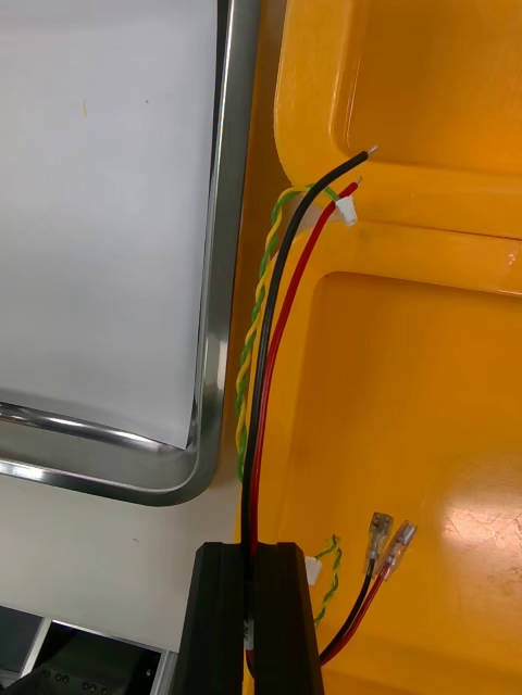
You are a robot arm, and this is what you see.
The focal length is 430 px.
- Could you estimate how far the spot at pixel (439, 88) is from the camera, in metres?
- 0.16m
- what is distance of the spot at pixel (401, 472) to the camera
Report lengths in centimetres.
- 22cm
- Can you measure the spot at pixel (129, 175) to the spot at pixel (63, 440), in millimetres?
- 147mm
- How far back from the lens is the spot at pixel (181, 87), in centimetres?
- 17cm
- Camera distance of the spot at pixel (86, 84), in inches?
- 7in
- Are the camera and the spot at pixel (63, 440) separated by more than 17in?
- no
